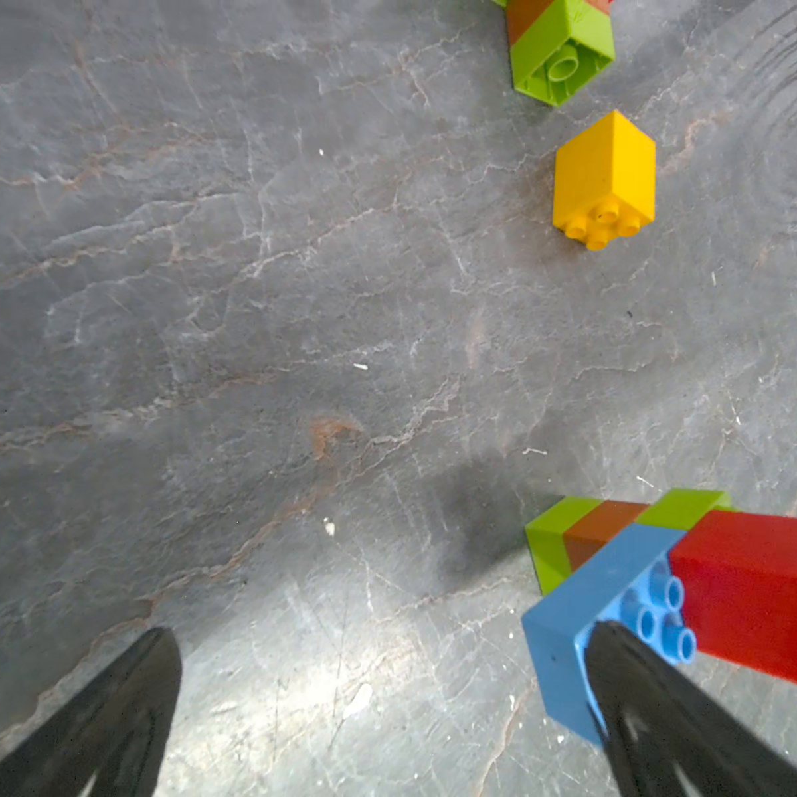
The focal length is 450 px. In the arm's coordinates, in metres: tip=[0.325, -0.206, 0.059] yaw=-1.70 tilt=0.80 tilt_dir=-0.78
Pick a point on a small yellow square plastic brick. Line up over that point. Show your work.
Small yellow square plastic brick: pixel (606, 170)
Spot straight below the gripper: (290, 594)
Gap right in the picture: about 0.128 m
Gap up in the picture: about 0.157 m
Picture right, in the arm's axes = (cos(yaw), sin(yaw)) = (cos(-1.70), sin(-1.70)) = (-0.129, -0.992)
Picture up, in the arm's axes = (-sin(yaw), cos(yaw)) = (0.992, -0.129)
Move = gap right * picture right + gap up * picture up = 0.128 * (-0.129, -0.992) + 0.157 * (0.992, -0.129) = (0.139, -0.147) m
New position = tip + move = (0.325, -0.206) + (0.139, -0.147) = (0.464, -0.353) m
Distance to move = sqrt(0.139^2 + (-0.147)^2) = 0.202 m
Lined up before the move (within 0.02 m)? 0.202 >= 0.02, so no
